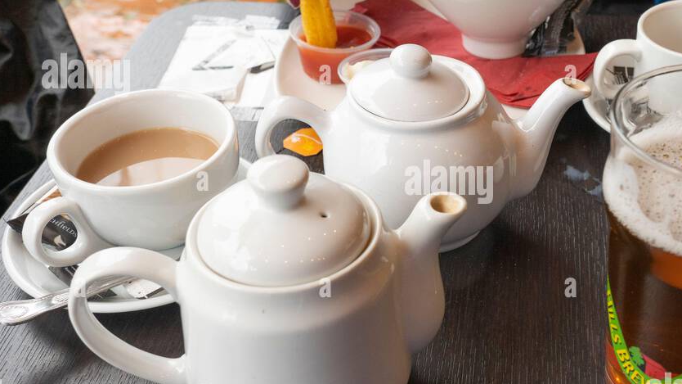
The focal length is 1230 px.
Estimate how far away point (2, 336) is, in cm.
59.2
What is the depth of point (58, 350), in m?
0.59
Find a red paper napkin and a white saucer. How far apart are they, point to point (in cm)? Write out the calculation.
Red paper napkin: at (447, 43), depth ≈ 81.1 cm
White saucer: at (335, 92), depth ≈ 77.4 cm
Offset across the image ≈ 7.9 cm
Depth offset = 81.1 - 77.4 = 3.7 cm
Distance = sqrt(offset across the image^2 + depth offset^2) = sqrt(7.9^2 + 3.7^2) = 8.7 cm
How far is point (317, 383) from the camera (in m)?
0.51
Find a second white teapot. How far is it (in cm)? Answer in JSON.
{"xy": [431, 137], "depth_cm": 59.7}
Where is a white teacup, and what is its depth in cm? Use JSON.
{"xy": [136, 201], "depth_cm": 58.9}
